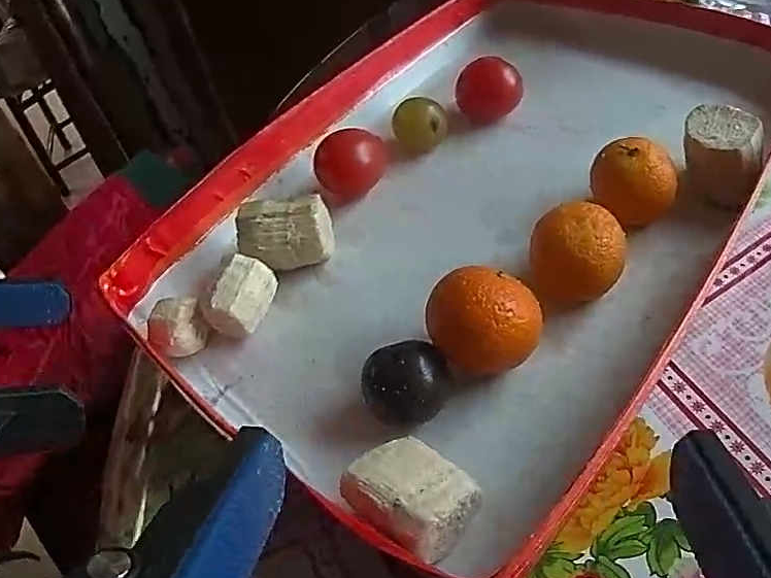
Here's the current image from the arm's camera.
What's the plum's width? Answer: Approximately 2.8 cm
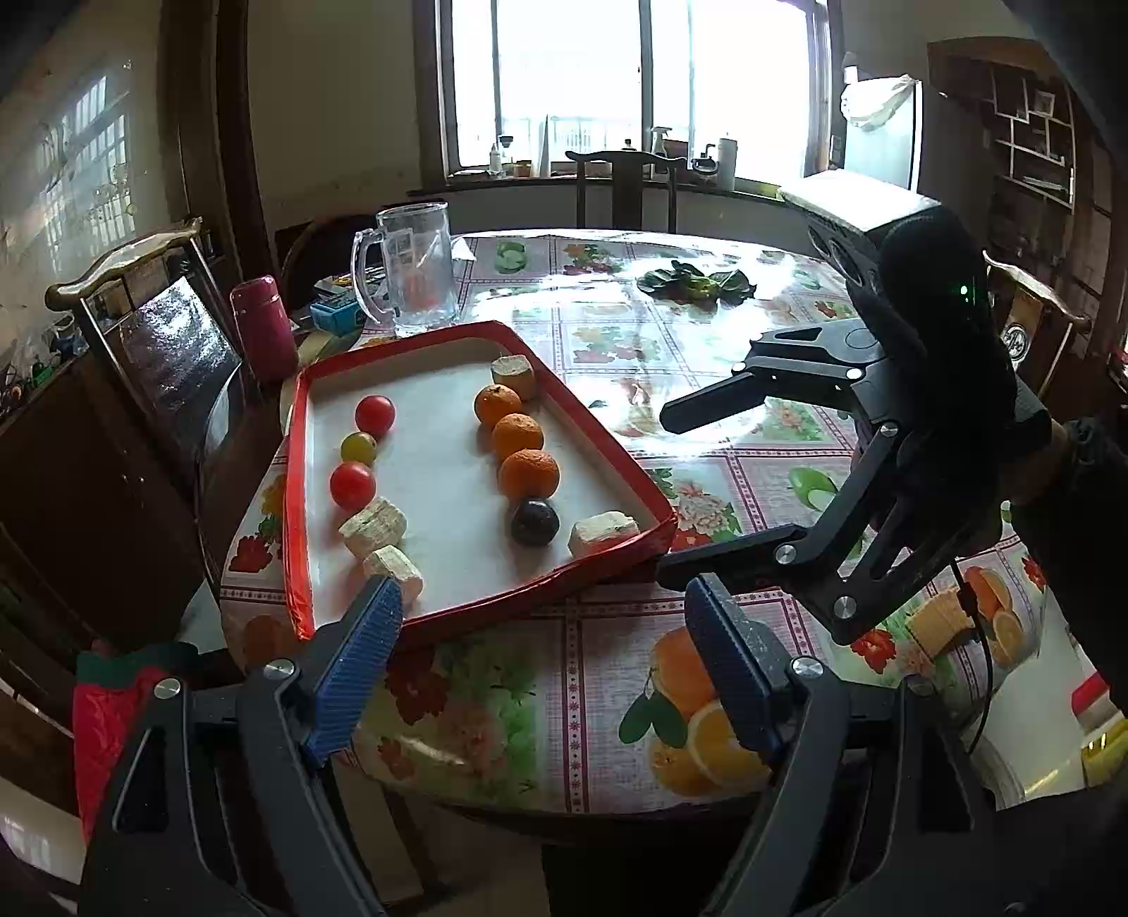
What's the dark plum's width? Answer: Approximately 2.8 cm
